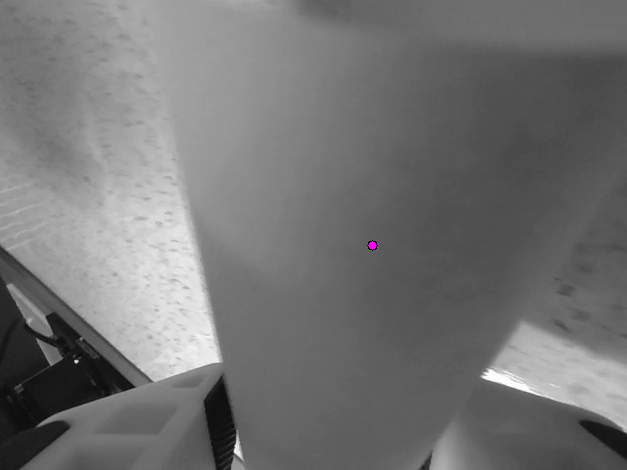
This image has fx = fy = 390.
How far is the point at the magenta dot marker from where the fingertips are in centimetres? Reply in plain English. Distance from the fingertips to the point at the magenta dot marker: 5.4 centimeters.
